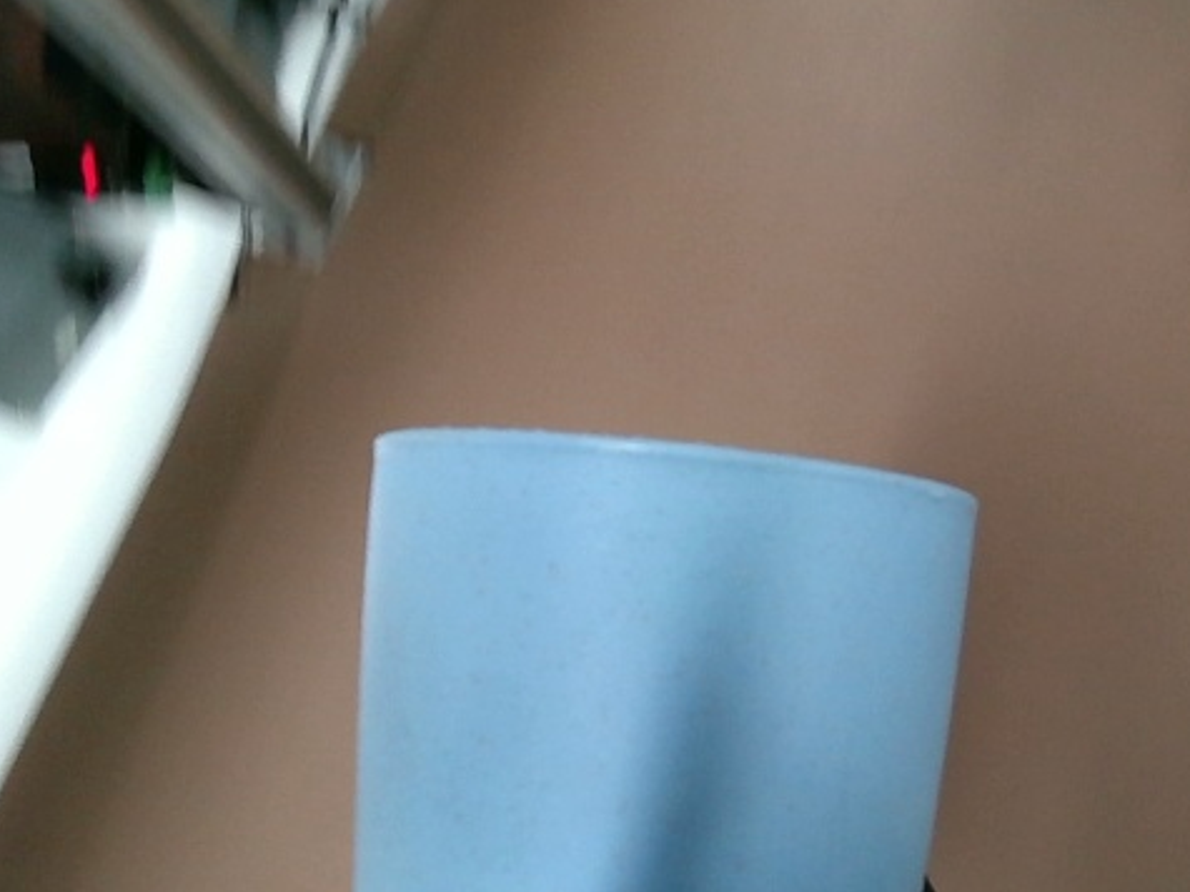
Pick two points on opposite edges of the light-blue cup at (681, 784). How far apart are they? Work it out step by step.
True size ≈ 6.6 cm
Edge pixels: (358, 767), (936, 799)
Size in pixels = √((936 − 358)² + (799 − 767)²) = 579 px
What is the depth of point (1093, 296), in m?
0.51
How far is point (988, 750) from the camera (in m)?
0.49
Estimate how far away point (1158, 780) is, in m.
0.48
